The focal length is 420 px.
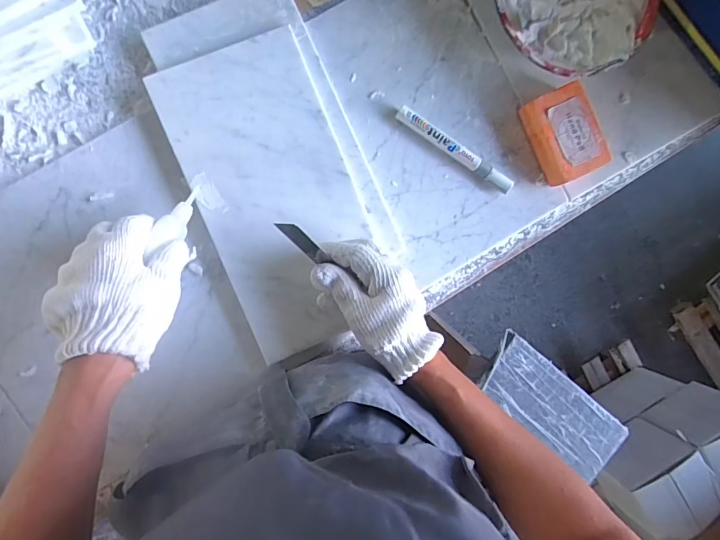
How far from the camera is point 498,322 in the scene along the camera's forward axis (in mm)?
1338

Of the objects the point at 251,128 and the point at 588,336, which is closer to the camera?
the point at 251,128

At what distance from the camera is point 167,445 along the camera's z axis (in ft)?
1.127

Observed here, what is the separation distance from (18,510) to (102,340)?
0.109m

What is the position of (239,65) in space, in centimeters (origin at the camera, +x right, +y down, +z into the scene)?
(-11.8, -20.1, 41.1)

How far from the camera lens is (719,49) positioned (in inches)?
18.68

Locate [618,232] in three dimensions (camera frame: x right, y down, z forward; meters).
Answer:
(0.867, -0.125, 1.438)

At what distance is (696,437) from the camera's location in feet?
3.016

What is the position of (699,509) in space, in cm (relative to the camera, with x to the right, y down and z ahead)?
(70.3, 49.5, 89.0)

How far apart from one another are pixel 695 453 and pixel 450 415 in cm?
88.3

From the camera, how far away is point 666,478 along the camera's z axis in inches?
35.35

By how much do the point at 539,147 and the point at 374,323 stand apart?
0.270m

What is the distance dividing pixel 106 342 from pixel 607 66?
20.32 inches

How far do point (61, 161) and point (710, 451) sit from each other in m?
1.254

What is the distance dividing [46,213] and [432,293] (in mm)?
406

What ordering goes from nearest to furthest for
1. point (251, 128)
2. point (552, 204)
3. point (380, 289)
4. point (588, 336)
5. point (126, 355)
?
point (126, 355) < point (380, 289) < point (251, 128) < point (552, 204) < point (588, 336)

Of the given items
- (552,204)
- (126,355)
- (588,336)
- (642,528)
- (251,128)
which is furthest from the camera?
(588,336)

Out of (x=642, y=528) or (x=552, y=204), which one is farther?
(x=642, y=528)

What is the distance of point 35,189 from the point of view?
409 mm

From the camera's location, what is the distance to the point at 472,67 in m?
0.463

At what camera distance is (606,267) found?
55.52 inches

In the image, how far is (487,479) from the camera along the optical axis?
348 mm

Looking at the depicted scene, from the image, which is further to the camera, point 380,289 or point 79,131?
point 79,131
